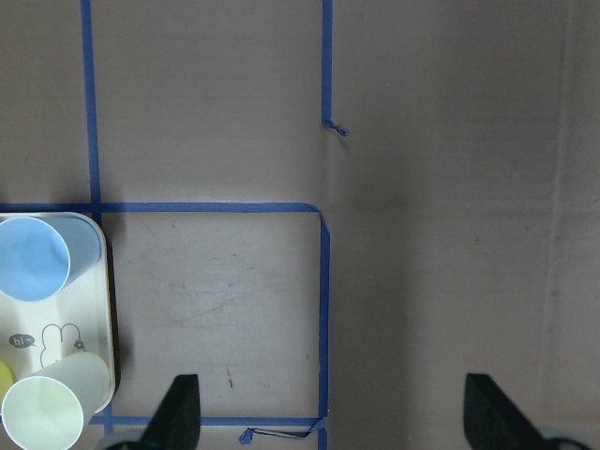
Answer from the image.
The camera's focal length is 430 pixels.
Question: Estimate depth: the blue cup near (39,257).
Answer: Maybe 44.2cm.

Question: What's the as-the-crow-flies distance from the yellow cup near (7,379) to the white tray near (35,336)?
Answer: I get 5.2cm.

